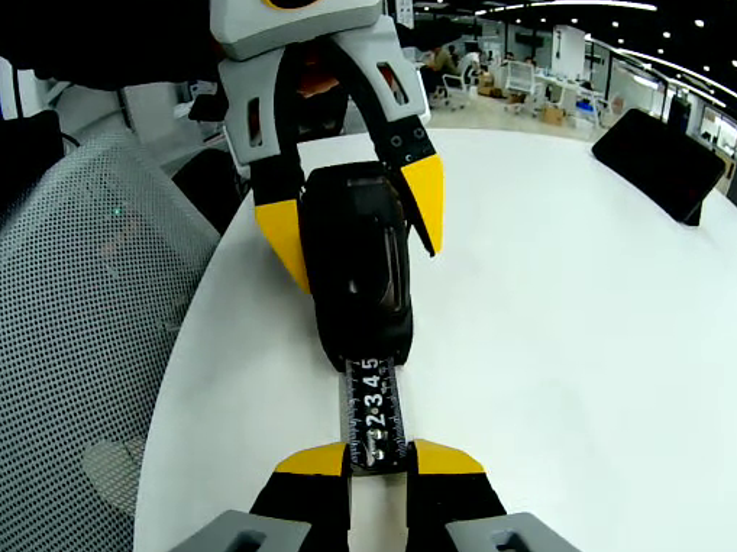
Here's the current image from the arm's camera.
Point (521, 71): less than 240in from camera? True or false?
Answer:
True.
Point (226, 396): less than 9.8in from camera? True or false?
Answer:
True.
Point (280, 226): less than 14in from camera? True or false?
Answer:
True.
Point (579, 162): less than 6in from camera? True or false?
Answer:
False.
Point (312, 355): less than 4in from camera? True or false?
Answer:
False.
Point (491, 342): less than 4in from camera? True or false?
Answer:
False.
